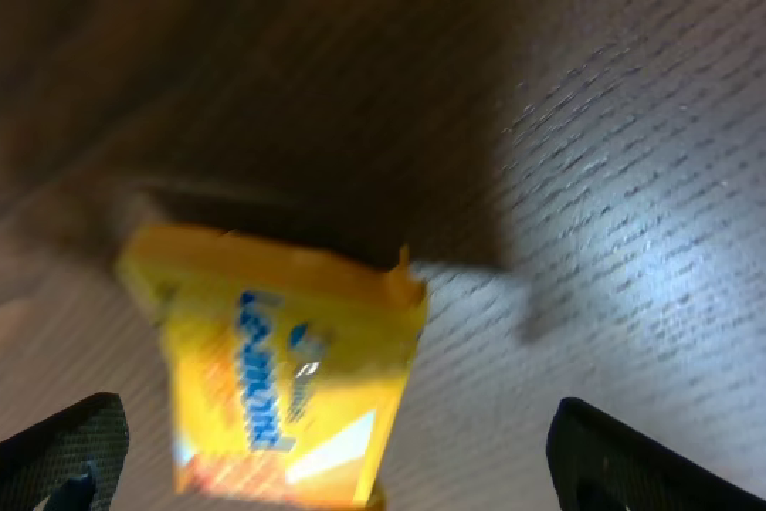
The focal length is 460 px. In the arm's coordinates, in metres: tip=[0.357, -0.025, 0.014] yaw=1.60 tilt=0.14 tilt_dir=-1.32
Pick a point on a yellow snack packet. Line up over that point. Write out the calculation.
Yellow snack packet: at (291, 324)
Where the gripper would land: (329, 418)
Offset right in the picture ≈ -0.007 m
Offset up in the picture ≈ 0.023 m
Picture right, in the arm's axes = (cos(yaw), sin(yaw)) = (cos(1.60), sin(1.60)) = (-0.029, 1.000)
Picture up, in the arm's axes = (-sin(yaw), cos(yaw)) = (-1.000, -0.029)
Move = offset right * picture right + offset up * picture up = -0.007 * (-0.029, 1.000) + 0.023 * (-1.000, -0.029) = (-0.023, -0.008) m
New position = tip + move = (0.357, -0.025) + (-0.023, -0.008) = (0.334, -0.033) m
Length of the move = sqrt((-0.023)^2 + (-0.008)^2) = 0.024 m
Lined up to begin with (within 0.02 m)? 0.024 >= 0.02, so no
